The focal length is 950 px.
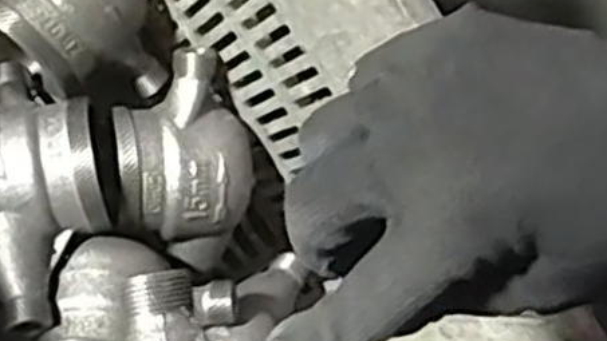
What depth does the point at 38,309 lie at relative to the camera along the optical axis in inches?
19.56

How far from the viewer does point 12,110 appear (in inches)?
20.16

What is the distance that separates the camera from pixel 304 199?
27.4 cm

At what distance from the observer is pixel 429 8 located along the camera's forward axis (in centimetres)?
39.8

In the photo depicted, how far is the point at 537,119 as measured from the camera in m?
0.246

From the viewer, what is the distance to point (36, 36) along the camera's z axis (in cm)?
51.5

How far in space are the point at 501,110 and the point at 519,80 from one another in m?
0.017

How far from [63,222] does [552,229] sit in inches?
13.05

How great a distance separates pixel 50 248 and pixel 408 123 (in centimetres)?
31.1

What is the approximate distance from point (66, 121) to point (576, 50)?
31.9 centimetres

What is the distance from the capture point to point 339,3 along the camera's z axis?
42.6 cm

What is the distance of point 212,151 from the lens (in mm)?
543

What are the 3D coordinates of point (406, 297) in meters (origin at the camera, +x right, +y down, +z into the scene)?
(0.027, 0.034, 0.254)

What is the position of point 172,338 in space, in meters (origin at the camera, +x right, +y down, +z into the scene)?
(-0.043, 0.055, 0.309)

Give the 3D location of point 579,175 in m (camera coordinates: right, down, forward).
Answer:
(0.070, 0.001, 0.244)

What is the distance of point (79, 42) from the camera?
527 millimetres
